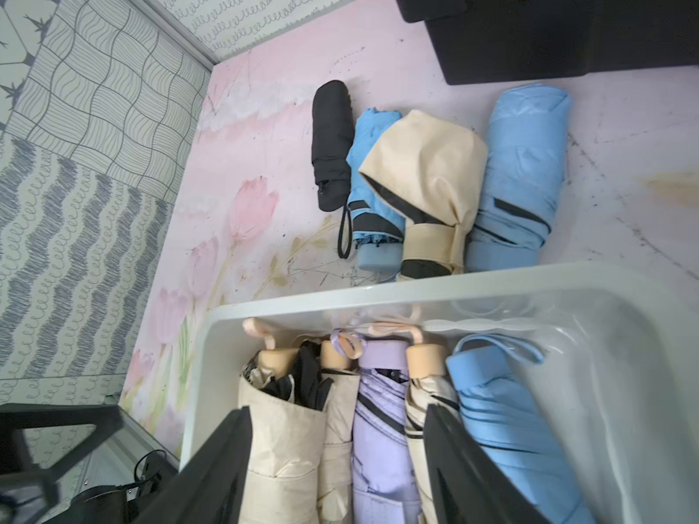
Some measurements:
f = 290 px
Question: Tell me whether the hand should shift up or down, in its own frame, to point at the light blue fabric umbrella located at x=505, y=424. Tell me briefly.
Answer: You'd move down.

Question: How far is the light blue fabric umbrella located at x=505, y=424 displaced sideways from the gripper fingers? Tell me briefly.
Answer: 116 millimeters to the right, roughly.

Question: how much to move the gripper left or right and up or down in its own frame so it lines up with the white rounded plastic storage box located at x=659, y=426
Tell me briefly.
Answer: Move 140 millimeters to the right and 30 millimeters down.

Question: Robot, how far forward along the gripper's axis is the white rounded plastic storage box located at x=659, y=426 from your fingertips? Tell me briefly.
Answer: 21 millimeters along the approach axis.

